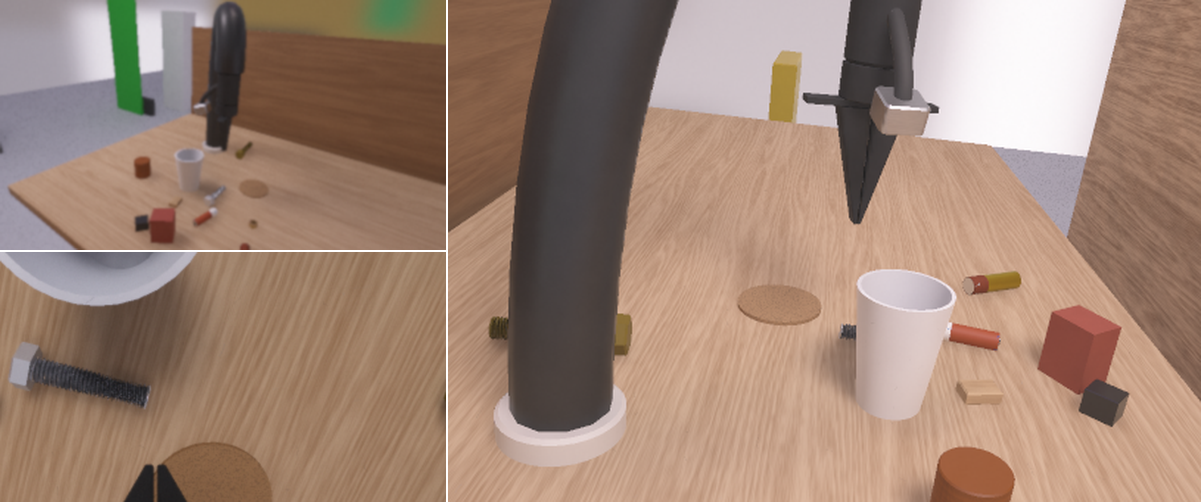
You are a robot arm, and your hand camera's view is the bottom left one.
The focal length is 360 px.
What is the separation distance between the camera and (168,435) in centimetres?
23.8

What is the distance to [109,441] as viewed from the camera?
0.757 ft

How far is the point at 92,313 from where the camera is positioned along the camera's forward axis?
8.20 inches

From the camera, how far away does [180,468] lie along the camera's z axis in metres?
0.241
